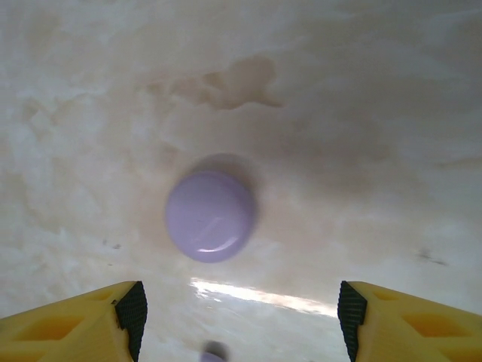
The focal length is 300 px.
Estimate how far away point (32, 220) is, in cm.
20.8
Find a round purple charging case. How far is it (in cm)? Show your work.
Position in the image: (209, 209)
Edge pixels: (178, 184), (241, 247)
Apparent size = sqrt((241 - 178)^2 + (247 - 184)^2) = 89 px
Real size ≈ 4.6 cm
Depth = focal length * real size / apparent size = 300 * 4.6 / 89 = 15.5 cm
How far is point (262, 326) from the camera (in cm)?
17.0
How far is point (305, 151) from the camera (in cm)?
15.4
